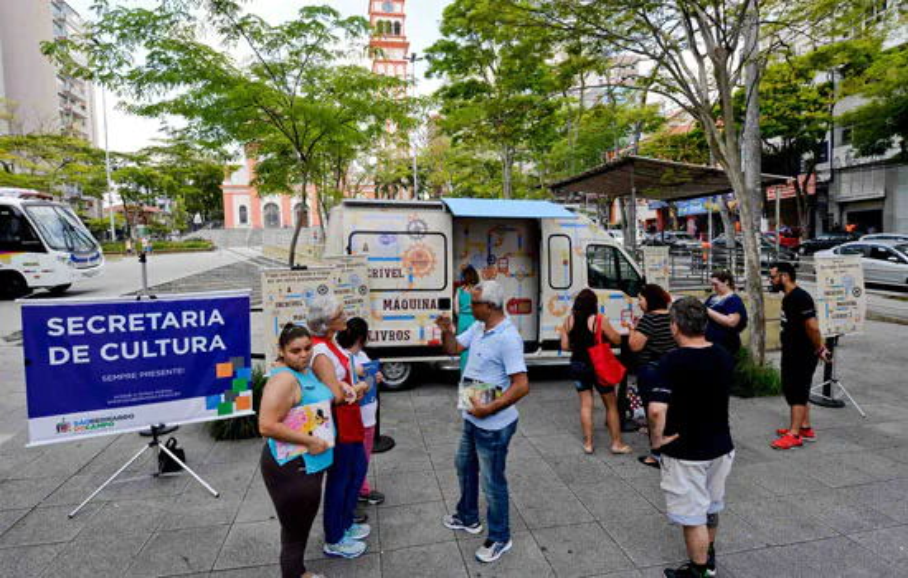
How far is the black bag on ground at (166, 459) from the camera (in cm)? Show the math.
Endpoints: (171, 437), (171, 473)
Actual size ≈ 33.2 cm
Size in the image = 473 − 437 = 36 px
Focal length ≈ 510 px
Distance = focal length × actual size / size in the image = 510 × 33.2 / 36 = 470.3 cm
